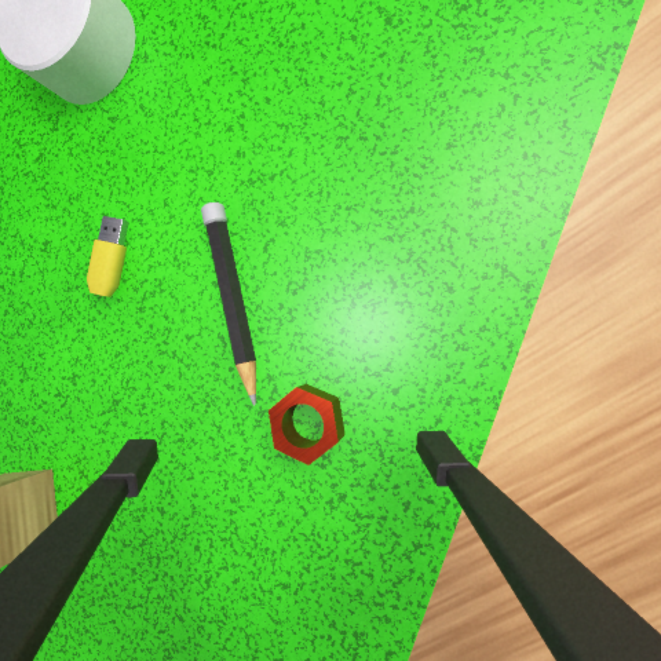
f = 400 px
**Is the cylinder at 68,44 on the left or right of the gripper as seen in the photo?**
left

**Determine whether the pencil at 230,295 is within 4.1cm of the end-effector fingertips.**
nope

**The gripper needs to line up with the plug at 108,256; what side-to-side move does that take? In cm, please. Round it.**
left: 8cm

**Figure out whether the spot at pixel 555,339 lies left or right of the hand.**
right

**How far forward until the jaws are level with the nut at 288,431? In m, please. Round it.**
0.03m

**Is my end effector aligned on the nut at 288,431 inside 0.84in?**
yep

